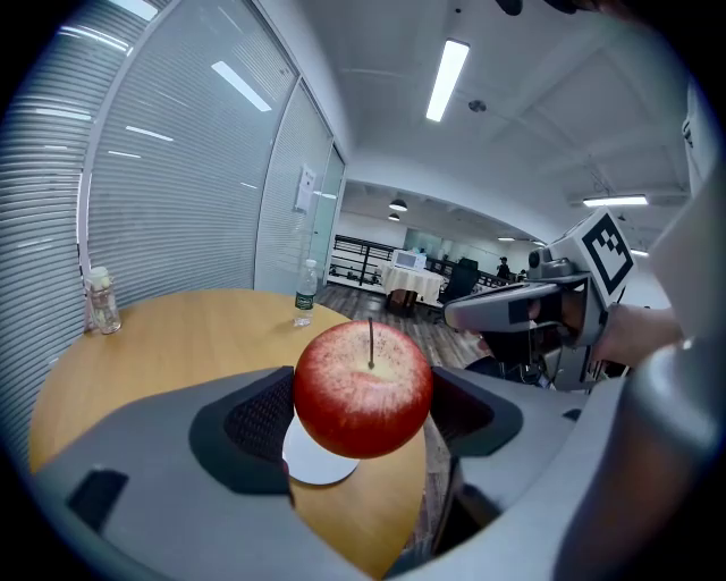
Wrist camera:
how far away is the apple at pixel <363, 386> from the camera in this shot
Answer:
The depth is 0.061 metres.
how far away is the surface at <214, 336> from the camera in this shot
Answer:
The depth is 0.392 metres.
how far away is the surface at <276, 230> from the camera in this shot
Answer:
The depth is 1.415 metres.
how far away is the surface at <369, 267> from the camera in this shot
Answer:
The depth is 3.677 metres.
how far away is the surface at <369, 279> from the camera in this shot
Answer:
The depth is 3.725 metres.
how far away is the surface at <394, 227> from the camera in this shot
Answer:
The depth is 4.061 metres.
